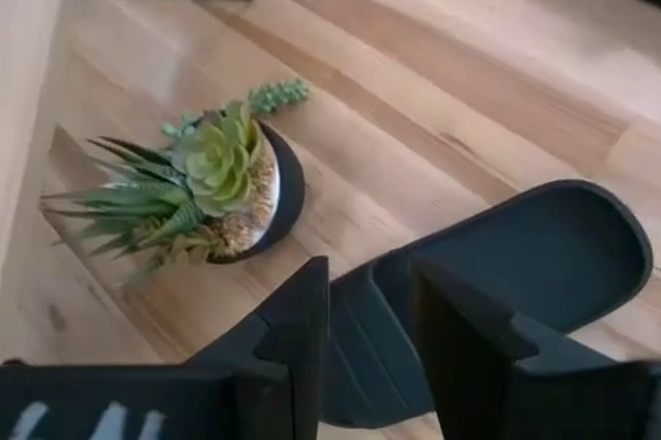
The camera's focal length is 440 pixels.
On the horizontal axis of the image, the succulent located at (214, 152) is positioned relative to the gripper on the left.
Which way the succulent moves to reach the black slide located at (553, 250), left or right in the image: right.
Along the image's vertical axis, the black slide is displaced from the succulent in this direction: down.
